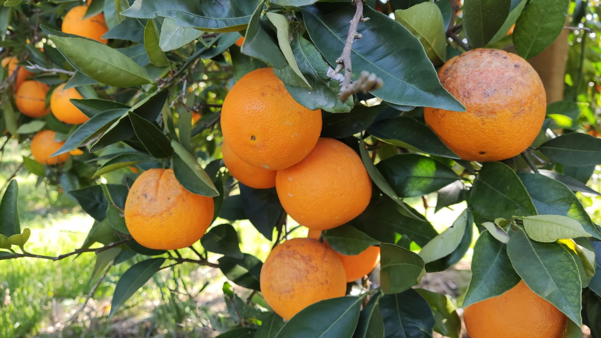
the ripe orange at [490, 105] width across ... 7.8 centimetres
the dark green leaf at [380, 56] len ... 11.7 centimetres
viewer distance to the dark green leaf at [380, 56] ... 32.4 centimetres
